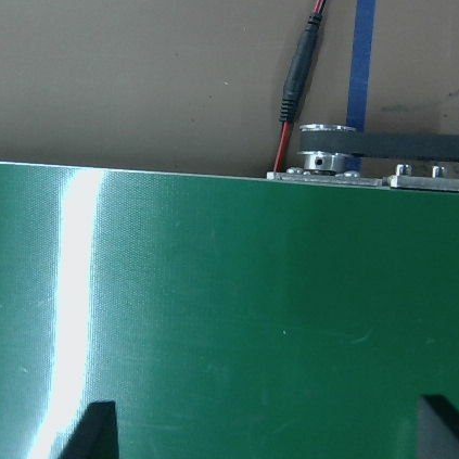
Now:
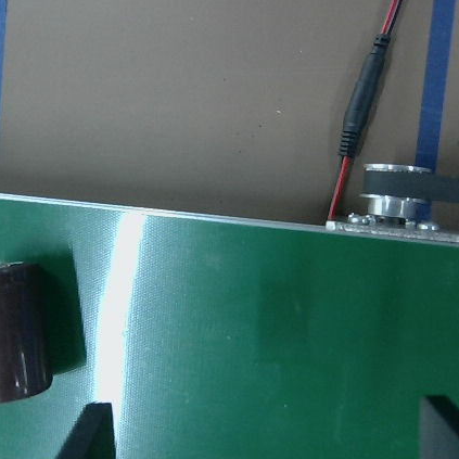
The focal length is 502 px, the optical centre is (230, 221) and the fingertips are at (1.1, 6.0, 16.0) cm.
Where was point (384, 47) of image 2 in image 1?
[317, 24]
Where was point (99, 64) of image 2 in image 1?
[59, 42]
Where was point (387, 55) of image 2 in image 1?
[320, 32]
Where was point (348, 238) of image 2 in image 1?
[284, 185]
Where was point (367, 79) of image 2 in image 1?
[302, 53]
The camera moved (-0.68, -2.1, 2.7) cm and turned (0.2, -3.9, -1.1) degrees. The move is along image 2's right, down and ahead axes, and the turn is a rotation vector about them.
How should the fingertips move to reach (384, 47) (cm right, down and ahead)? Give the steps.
Same point in image 1: (317, 24)
Lens distortion: small
Without the rotation = (317, 24) rotated by (-0.2, 3.9, 1.1) degrees = (356, 25)
Disparity in x = 356 - 384 = -28 px
Pixels from centre = 356 - 230 = 126 px
Depth = (focal length * move right - pixels from centre * move ahead) / disparity = (502 * (-0.68) - 126 * 2.7) / (-28) = (-341.36 - 340.2) / (-28) = -681.56 / (-28) = 24.3 cm
Right of the camera = (x - centre x) * depth / focal length = (384 - 230) * 24.3 / 502 = 7.5 cm
Down from the camera = (y - centre y) * depth / focal length = (47 - 221) * 24.3 / 502 = -8.4 cm
From the fingertips = (right, down, depth) - fingertips = (7.5, -8.4, 24.3) - (1.1, 6.0, 16.0) = (6.4, -14.4, 8.3) cm
Is that point where the fingertips would close? no
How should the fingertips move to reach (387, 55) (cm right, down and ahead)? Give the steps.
Same point in image 1: (320, 32)
Lens distortion: small
Without the rotation = (320, 32) rotated by (-0.2, 3.9, 1.1) degrees = (359, 33)
Disparity in x = 359 - 387 = -28 px
Pixels from centre = 359 - 230 = 129 px
Depth = (focal length * move right - pixels from centre * move ahead) / disparity = (502 * (-0.68) - 129 * 2.7) / (-28) = (-341.36 - 348.3) / (-28) = -689.66 / (-28) = 24.6 cm
Right of the camera = (x - centre x) * depth / focal length = (387 - 230) * 24.6 / 502 = 7.7 cm
Down from the camera = (y - centre y) * depth / focal length = (55 - 221) * 24.6 / 502 = -8.1 cm
From the fingertips = (right, down, depth) - fingertips = (7.7, -8.1, 24.6) - (1.1, 6.0, 16.0) = (6.6, -14.1, 8.6) cm
Is that point where the fingertips would close? no
